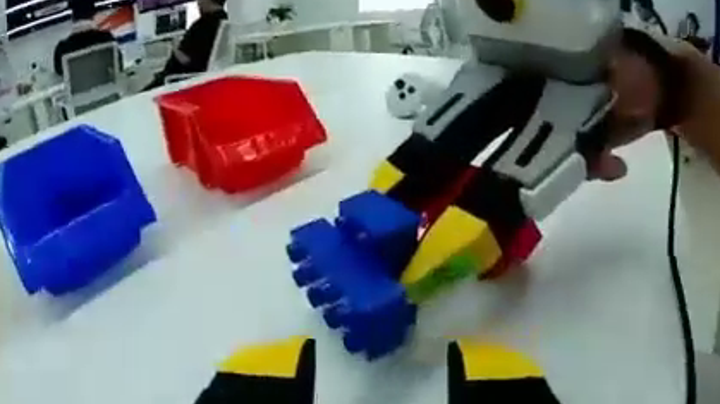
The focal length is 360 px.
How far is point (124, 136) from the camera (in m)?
0.487
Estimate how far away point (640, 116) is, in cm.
15.4
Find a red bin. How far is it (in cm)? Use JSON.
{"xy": [246, 146], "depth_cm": 28.9}
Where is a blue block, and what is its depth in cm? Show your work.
Pixel: (346, 279)
Endpoints: (321, 308), (378, 262)
Apparent span = √((378 - 321)² + (308 - 262)²) = 73 px
Physical span ≈ 2.9 cm
Distance from the camera = focal length × physical span / apparent span = 360 × 2.9 / 73 = 14.3 cm
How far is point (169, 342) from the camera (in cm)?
15.5
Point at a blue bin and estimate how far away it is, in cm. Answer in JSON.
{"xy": [71, 207], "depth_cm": 26.5}
